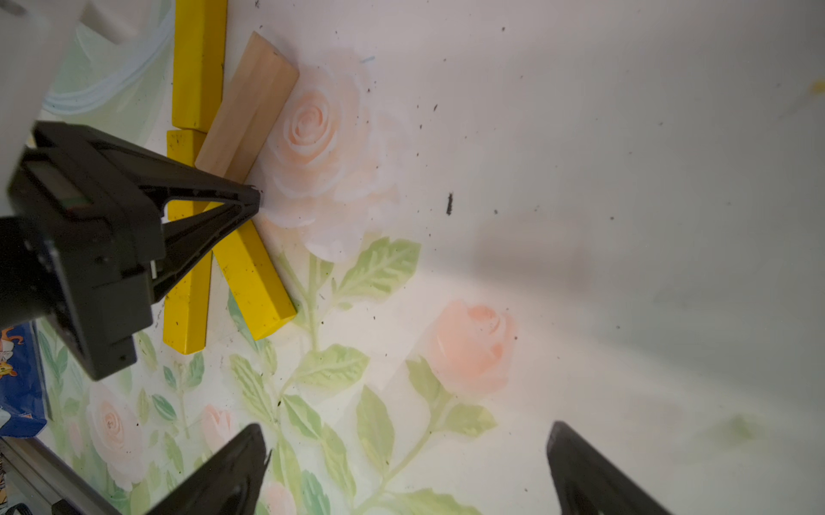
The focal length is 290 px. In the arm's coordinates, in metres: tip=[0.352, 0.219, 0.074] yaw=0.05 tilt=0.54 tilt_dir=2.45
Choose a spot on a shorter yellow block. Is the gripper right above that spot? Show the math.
Shorter yellow block: pixel (267, 310)
Going straight down, the gripper lands at: (456, 357)
Offset right in the picture ≈ -0.118 m
Offset up in the picture ≈ 0.016 m
Picture right, in the arm's axes = (cos(yaw), sin(yaw)) = (cos(0.05), sin(0.05)) = (0.999, 0.050)
Picture up, in the arm's axes = (-sin(yaw), cos(yaw)) = (-0.050, 0.999)
Move = offset right × picture right + offset up × picture up = -0.118 × (0.999, 0.050) + 0.016 × (-0.050, 0.999) = (-0.119, 0.010) m
Target = tip + move = (0.352, 0.219) + (-0.119, 0.010) = (0.233, 0.229) m
Distance to move = √((-0.119)² + 0.010²) = 0.119 m
Lined up (within 0.02 m)? 0.119 ≥ 0.02, so no
